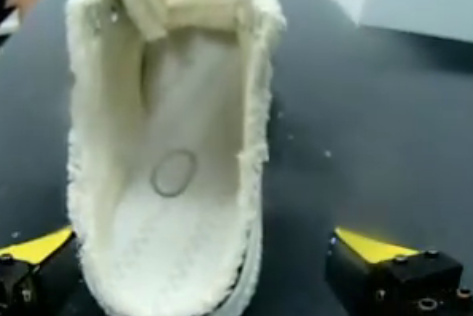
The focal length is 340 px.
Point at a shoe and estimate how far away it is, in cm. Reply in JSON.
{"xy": [168, 171], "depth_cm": 17.8}
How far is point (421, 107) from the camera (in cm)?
24.6
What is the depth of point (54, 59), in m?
0.28
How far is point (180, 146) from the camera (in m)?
0.19
